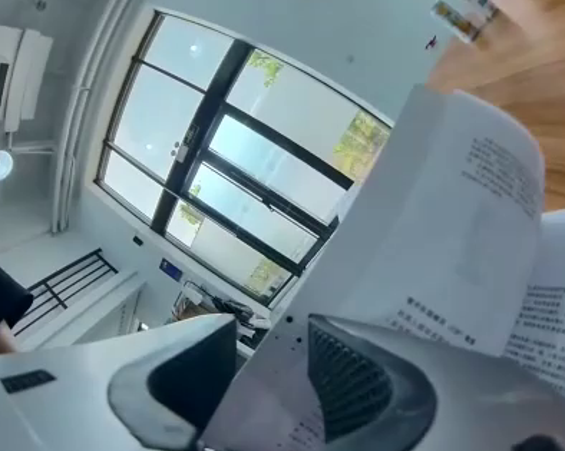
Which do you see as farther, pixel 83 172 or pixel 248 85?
pixel 83 172

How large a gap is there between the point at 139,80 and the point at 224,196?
2642 millimetres

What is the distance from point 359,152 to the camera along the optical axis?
283.6 cm

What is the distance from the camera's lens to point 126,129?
3201 mm

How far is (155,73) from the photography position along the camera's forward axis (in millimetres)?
2793

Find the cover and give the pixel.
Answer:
[452,228]

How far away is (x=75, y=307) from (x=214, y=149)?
140.83 inches

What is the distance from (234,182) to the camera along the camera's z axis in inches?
127.15

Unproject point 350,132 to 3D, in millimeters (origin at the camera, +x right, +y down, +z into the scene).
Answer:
(947, -1263, 2760)

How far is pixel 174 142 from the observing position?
3.154 metres

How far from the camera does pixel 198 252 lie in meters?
3.767

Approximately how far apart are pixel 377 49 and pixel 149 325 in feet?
21.612

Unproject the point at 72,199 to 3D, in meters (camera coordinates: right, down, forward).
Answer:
(-4.343, -0.477, 3.315)

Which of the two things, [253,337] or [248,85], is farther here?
[253,337]

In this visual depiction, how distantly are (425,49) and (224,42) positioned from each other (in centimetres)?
276.8

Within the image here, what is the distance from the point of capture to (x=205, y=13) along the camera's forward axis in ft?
7.061

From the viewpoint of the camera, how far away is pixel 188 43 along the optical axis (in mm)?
2569

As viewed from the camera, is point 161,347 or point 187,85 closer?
point 161,347
